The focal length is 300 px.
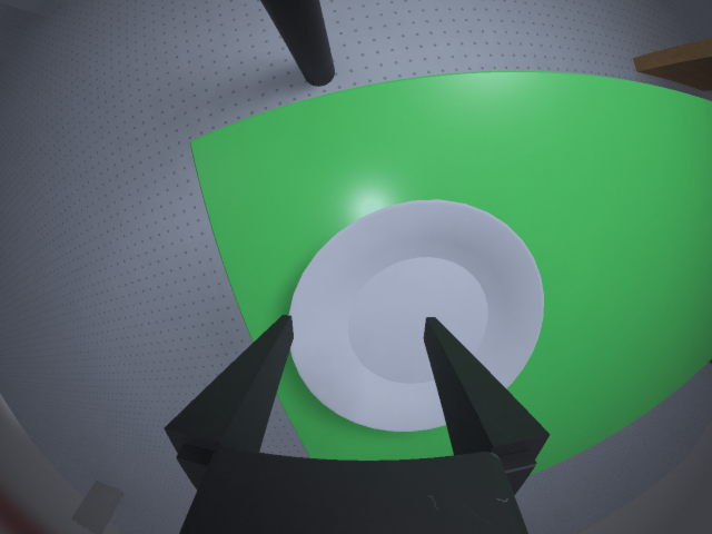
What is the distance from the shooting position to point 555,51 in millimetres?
665

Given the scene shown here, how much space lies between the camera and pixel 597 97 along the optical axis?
0.596ft

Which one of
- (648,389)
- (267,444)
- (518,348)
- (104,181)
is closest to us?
(518,348)

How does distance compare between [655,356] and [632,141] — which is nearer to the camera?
[632,141]

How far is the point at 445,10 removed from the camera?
2.129 ft

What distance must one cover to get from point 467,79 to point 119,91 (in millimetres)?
1184

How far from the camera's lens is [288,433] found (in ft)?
3.677

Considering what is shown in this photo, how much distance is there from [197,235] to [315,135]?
0.822m

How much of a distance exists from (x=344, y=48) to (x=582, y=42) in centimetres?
88.8

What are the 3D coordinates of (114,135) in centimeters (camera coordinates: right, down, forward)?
(-87.9, -47.9, 75.1)

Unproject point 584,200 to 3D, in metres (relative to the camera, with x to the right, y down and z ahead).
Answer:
(0.211, -0.061, 0.213)

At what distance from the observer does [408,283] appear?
0.232 meters

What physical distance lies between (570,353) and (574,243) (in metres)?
0.128

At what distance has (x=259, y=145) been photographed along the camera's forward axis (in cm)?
20.4

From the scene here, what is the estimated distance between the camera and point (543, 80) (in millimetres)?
182

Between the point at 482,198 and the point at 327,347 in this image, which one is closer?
the point at 482,198

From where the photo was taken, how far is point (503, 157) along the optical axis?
0.672 ft

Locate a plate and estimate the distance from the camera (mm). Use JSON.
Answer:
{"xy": [391, 300], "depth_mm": 236}
